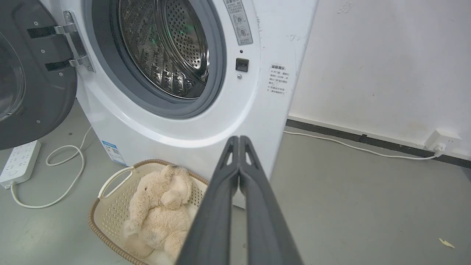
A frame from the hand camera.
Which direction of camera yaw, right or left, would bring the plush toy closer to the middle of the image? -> Left
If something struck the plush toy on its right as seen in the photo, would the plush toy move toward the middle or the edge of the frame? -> The edge
